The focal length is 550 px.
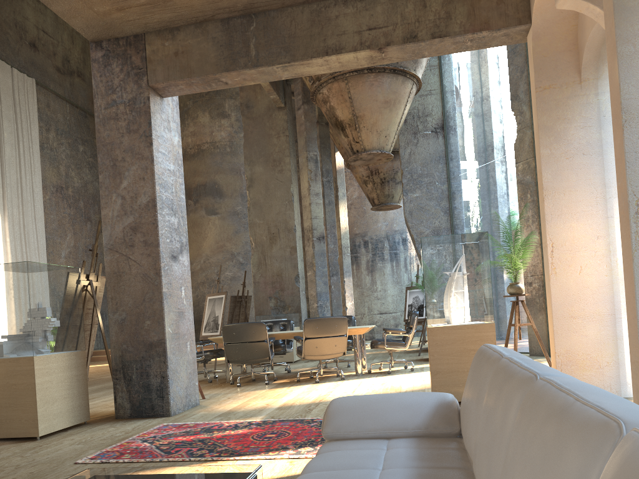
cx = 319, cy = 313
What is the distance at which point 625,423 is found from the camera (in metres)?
0.71

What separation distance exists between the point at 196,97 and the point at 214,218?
4.39 meters

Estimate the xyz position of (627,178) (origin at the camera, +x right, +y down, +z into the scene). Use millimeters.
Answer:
(1662, -732, 2960)

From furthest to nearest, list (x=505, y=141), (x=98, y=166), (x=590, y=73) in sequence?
(x=505, y=141) → (x=98, y=166) → (x=590, y=73)

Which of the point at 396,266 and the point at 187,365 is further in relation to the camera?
the point at 396,266

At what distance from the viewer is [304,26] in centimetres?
519

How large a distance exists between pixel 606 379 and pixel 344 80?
6.55 m

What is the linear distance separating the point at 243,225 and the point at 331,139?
5040 millimetres

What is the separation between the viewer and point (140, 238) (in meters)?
5.51

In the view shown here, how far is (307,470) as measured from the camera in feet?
6.17

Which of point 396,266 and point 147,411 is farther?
point 396,266

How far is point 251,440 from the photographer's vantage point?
4.07 metres

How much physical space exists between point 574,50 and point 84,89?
18.9m

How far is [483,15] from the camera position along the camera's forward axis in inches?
193

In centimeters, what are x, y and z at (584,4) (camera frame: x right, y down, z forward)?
(190, -222, 393)

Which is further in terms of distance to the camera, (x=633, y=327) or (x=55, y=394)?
(x=55, y=394)

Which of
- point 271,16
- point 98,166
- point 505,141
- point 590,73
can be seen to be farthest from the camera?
point 505,141

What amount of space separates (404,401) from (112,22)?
4.91 m

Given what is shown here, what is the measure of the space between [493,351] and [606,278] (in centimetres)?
346

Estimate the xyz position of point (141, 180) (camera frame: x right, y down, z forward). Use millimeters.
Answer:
(-1789, -1337, 5505)

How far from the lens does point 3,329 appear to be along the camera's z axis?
45148 millimetres

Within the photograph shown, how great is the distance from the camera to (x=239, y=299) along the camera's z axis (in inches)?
506

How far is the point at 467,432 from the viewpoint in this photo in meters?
1.89
